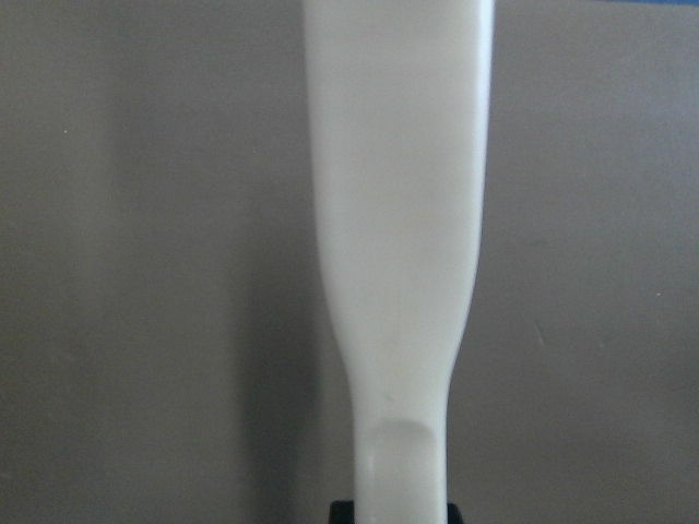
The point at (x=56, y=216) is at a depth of 0.334 m.
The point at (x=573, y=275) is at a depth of 0.359 m.
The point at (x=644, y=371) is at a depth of 0.368 m.
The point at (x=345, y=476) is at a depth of 0.363 m.
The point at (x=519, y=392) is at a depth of 0.365 m.
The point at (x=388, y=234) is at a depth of 0.162 m.
